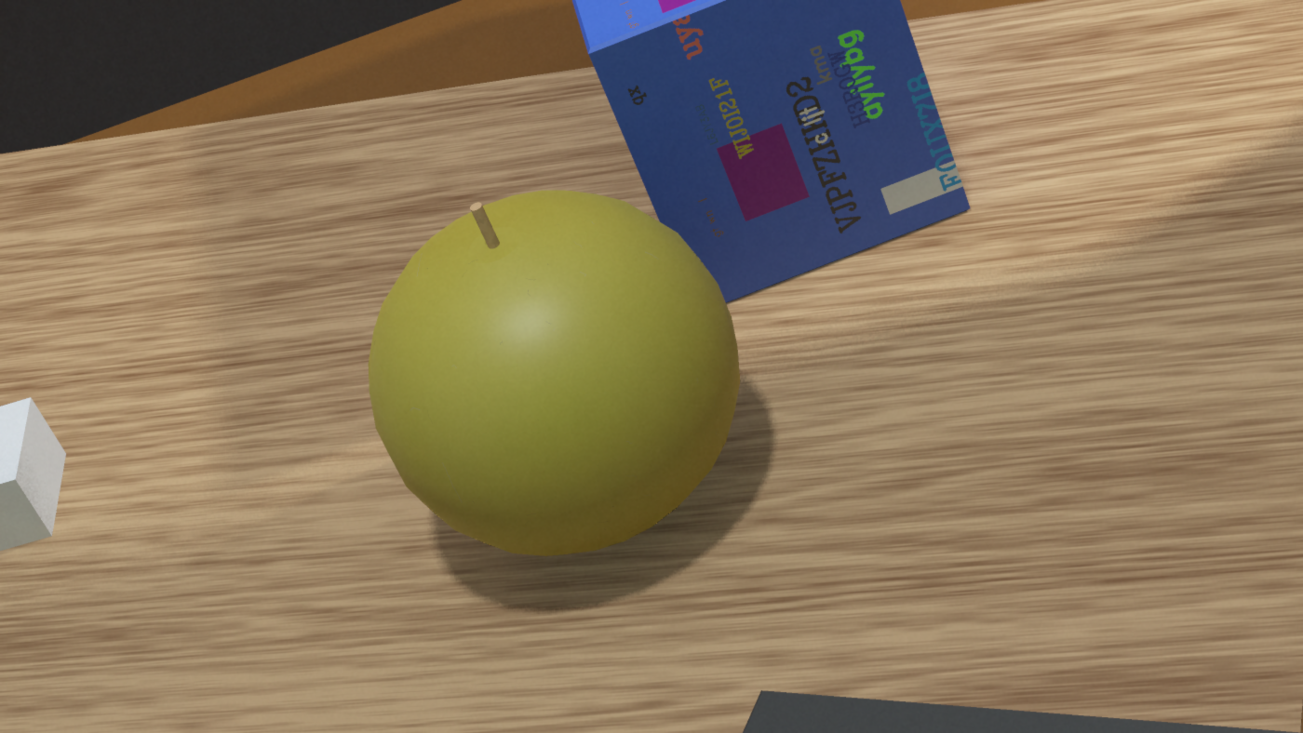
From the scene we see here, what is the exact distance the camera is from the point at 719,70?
636 millimetres

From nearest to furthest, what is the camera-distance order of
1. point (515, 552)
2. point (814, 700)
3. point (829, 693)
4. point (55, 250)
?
point (814, 700)
point (829, 693)
point (515, 552)
point (55, 250)

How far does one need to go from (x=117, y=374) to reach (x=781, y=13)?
205 mm

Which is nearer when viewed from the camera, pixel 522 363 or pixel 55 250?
pixel 522 363

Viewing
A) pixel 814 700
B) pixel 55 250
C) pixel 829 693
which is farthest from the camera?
pixel 55 250

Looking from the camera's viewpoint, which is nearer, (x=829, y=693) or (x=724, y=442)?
(x=829, y=693)

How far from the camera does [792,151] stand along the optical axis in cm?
65.2

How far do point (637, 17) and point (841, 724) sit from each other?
0.201 m

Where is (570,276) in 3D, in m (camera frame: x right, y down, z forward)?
(-0.016, -0.018, 0.586)

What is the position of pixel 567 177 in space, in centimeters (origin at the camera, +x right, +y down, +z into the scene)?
(-2.1, -4.7, 73.3)

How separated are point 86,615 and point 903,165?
0.687 ft

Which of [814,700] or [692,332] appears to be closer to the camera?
[814,700]

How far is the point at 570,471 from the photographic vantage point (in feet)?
1.917

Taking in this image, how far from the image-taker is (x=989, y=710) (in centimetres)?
47.6

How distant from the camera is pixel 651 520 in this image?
0.605m

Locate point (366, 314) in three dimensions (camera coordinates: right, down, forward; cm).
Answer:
(-6.9, -1.3, 71.8)

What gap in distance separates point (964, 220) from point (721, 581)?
0.372 feet

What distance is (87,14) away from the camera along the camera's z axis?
230.4 cm

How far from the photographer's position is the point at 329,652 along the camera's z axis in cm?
63.0

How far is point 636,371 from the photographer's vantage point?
22.95 inches

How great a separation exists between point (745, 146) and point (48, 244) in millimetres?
230

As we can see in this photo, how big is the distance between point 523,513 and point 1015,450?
10.2 centimetres

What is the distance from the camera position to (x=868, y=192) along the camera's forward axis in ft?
2.172
